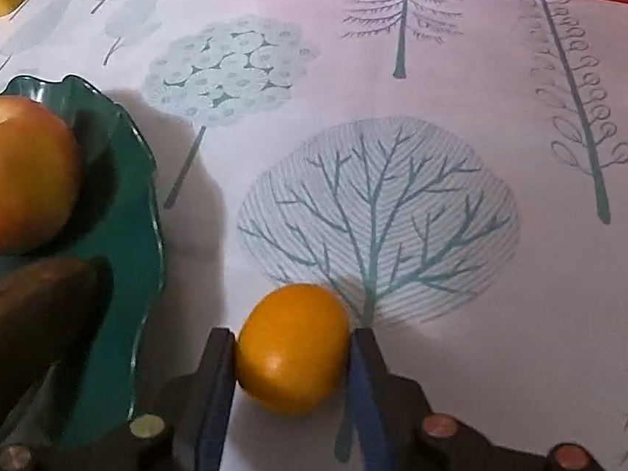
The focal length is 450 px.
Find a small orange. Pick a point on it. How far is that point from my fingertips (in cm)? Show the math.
Where the fingertips would meet: pixel (294, 347), depth ≈ 12.9 cm
Small orange: pixel (292, 348), depth ≈ 10.9 cm
Forward = object depth - fingertip depth = 10.9 - 12.9 = -2.0 cm
Right of the fingertips ≈ -0.1 cm
Down from the fingertips ≈ -0.6 cm
Total distance = √(forward² + right² + down²) = √((-2.0)² + (-0.1)² + (-0.6)²) = 2.1 cm
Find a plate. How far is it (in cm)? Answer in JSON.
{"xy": [135, 219], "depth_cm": 14.8}
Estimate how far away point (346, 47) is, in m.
0.207
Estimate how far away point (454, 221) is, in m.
0.151
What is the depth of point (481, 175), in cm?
15.8
